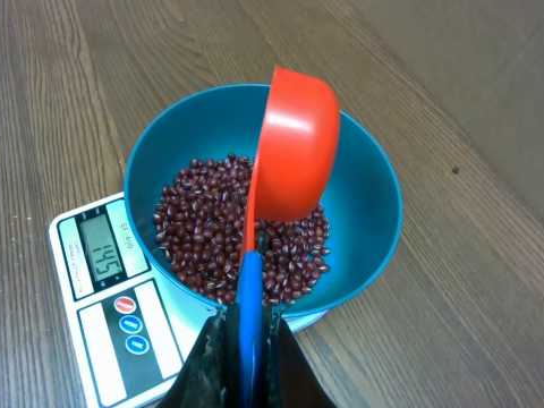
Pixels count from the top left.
Operator: What distance separates the bowl near column 375, row 215 from the camera (centimetres)? Return JSON.
Robot: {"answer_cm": 25.0}
Operator: depth of point column 475, row 178
[centimetres] Return JSON.
Robot: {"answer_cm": 40.4}
Operator: Find out if point column 23, row 142 is farther than 59cm from the camera
Return JSON.
Robot: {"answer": false}
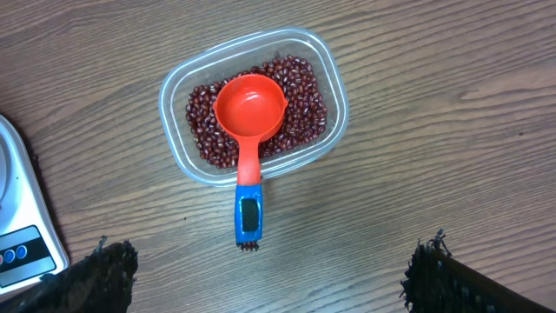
Operator: What distance separates point column 68, row 56 from the camera (centimetres)? Return JSON.
Robot: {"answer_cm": 32.1}
Operator: depth of point column 181, row 15
[centimetres] Return JSON.
Robot: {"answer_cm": 31.7}
Operator: Find out if point column 540, row 181 is farther than 18cm from the camera
Return JSON.
Robot: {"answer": true}
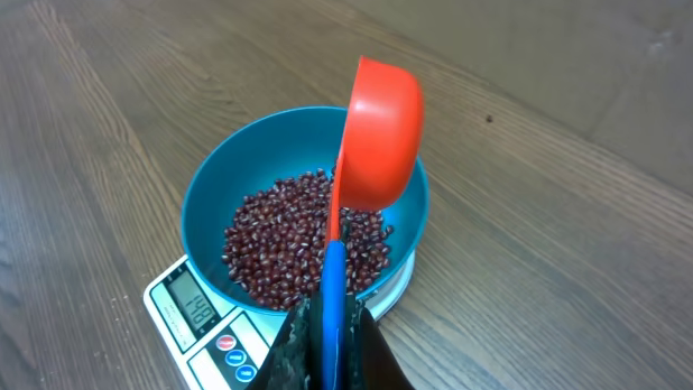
Operator: What distance separates point column 497, row 304 from the camera (centimetres)? Return JSON.
Robot: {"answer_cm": 29.8}
Operator: depth of point column 478, row 141
[centimetres] Return JSON.
Robot: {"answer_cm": 40.0}
Operator: Find out if point column 127, row 96 is farther than 30cm from the camera
Return JSON.
Robot: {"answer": true}
